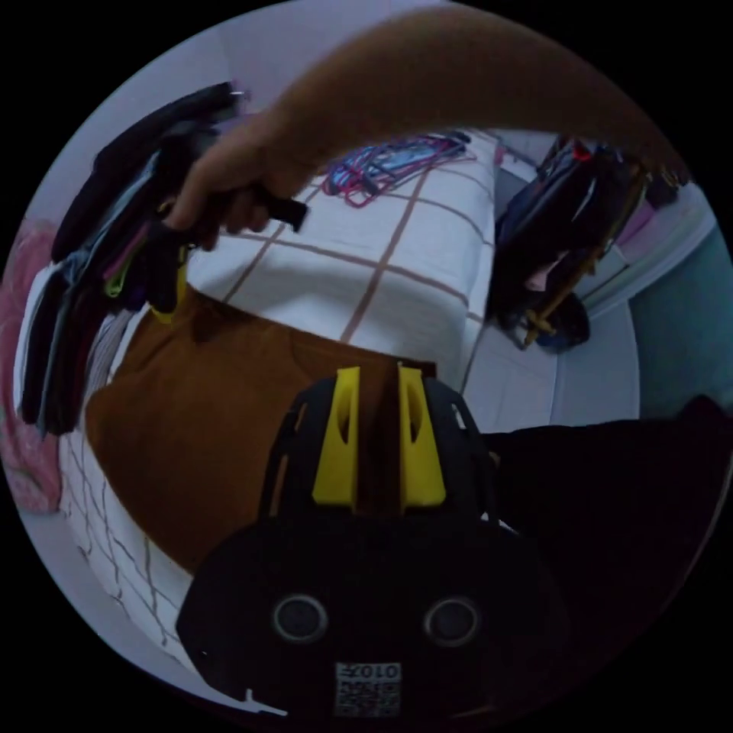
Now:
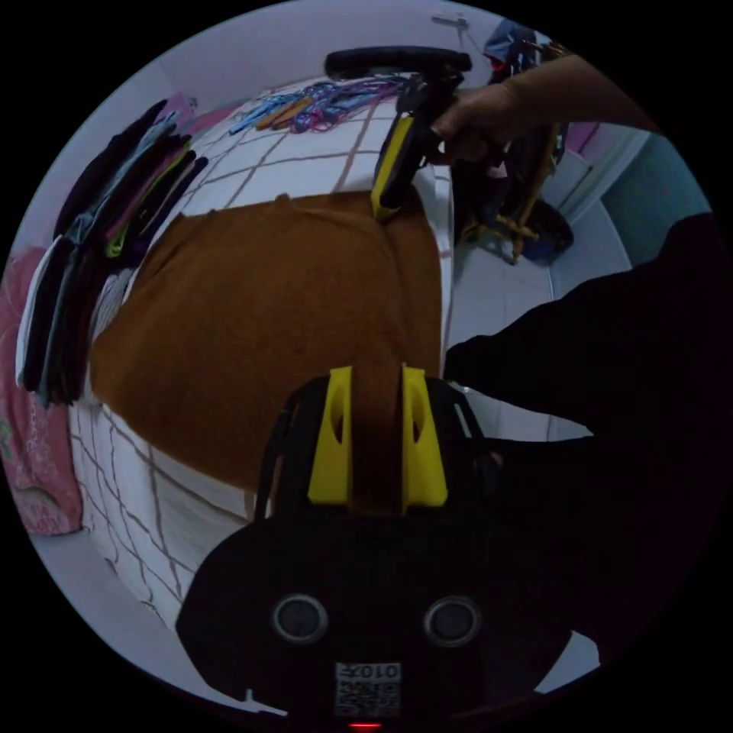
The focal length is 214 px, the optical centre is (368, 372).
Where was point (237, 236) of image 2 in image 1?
[230, 365]
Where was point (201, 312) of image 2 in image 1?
[193, 452]
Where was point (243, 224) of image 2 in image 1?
[239, 346]
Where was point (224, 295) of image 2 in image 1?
[215, 448]
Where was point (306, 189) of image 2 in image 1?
[314, 316]
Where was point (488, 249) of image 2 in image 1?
[505, 331]
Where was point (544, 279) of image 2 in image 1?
[550, 368]
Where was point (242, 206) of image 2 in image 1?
[242, 308]
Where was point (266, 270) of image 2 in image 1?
[256, 442]
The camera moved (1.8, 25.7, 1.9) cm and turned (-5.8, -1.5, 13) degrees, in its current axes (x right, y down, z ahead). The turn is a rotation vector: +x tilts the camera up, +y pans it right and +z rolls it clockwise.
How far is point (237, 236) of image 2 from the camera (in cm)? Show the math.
Match in image 1: (230, 365)
Lens distortion: too large to triangulate
Depth by eye ~ 30.2 cm
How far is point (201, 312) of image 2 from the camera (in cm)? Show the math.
Match in image 1: (193, 452)
Lens distortion: too large to triangulate
Depth by eye ~ 27.1 cm
